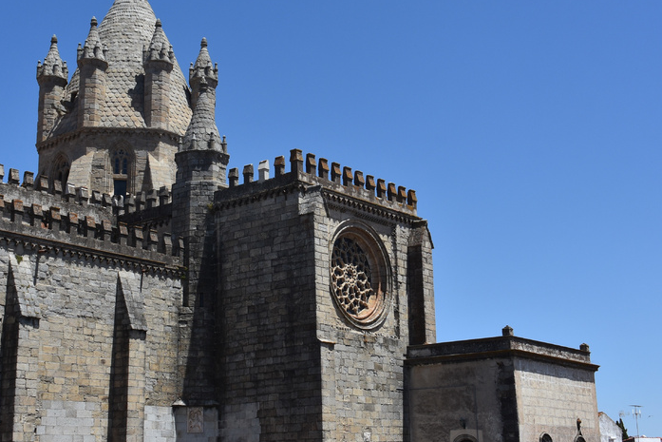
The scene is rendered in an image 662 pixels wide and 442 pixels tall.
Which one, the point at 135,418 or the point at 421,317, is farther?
the point at 421,317

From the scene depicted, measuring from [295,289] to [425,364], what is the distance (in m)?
5.82

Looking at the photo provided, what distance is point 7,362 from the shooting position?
82.0 feet

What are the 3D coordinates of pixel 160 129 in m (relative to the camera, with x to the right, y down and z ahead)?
(-7.45, -4.00, 38.45)

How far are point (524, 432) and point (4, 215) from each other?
694 inches

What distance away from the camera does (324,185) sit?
3045 cm

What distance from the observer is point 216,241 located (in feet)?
103

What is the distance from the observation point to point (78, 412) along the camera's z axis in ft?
86.8

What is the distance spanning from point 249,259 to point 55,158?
1375 cm

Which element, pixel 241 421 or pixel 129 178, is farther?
pixel 129 178

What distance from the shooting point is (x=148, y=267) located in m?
29.7

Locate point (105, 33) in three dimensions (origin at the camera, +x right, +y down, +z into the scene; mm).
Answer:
(-10410, -8658, 40387)

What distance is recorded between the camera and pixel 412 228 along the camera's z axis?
34.4m

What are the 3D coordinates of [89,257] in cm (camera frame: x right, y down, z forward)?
(-773, 116, 2806)

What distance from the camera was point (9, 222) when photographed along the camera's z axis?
26.0m

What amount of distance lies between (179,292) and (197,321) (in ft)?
3.95

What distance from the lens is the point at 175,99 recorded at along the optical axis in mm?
39857

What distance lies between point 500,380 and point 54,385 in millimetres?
14137

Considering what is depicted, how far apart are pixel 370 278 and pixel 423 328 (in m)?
2.72

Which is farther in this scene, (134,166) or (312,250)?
(134,166)

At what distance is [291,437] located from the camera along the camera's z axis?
91.8 ft
